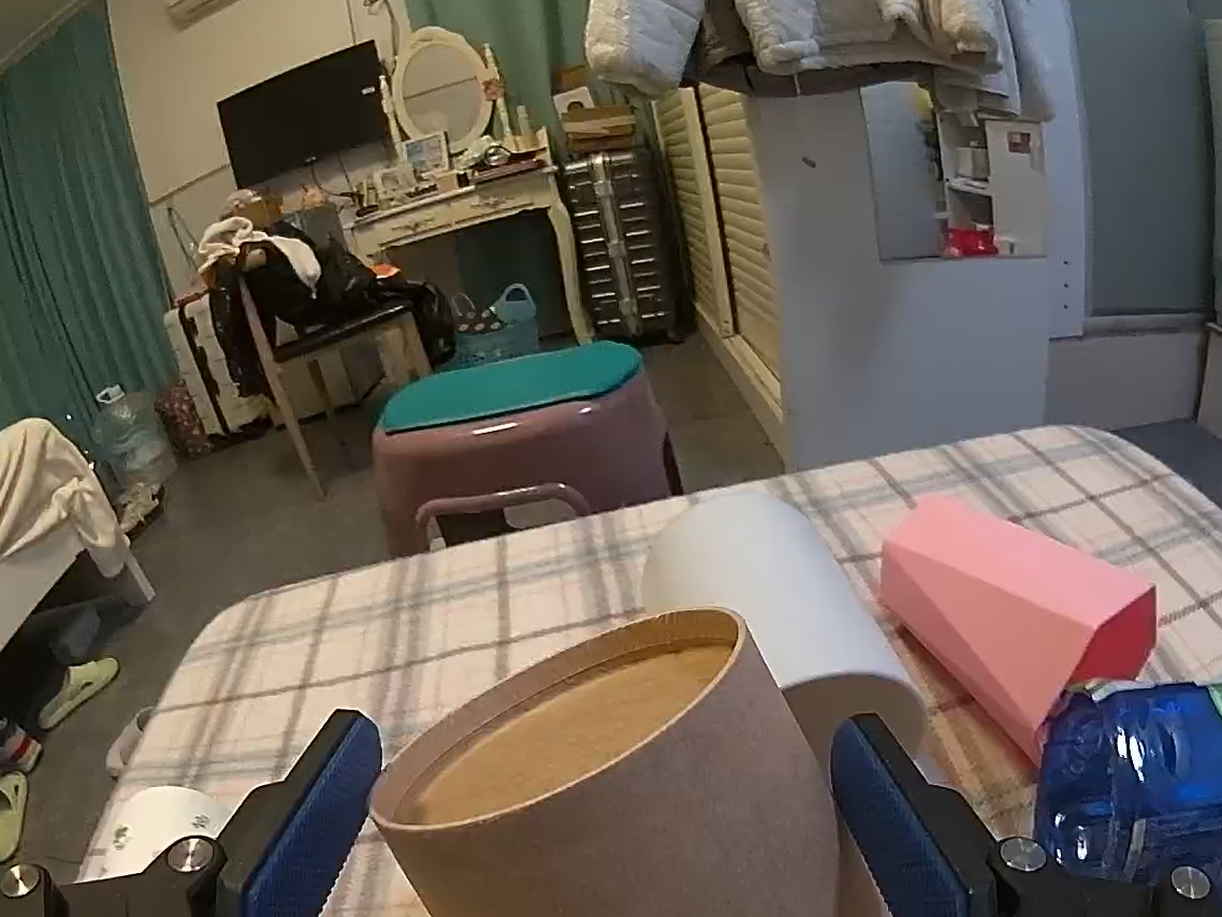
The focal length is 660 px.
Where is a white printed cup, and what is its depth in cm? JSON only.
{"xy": [150, 827], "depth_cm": 15.4}
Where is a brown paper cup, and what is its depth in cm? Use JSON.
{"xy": [663, 883], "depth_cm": 7.9}
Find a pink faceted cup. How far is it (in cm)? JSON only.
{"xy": [1006, 614], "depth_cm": 17.1}
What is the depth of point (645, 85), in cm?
70.2
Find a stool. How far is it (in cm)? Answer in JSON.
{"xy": [523, 442], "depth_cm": 65.4}
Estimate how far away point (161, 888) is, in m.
0.059
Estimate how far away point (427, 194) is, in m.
2.002
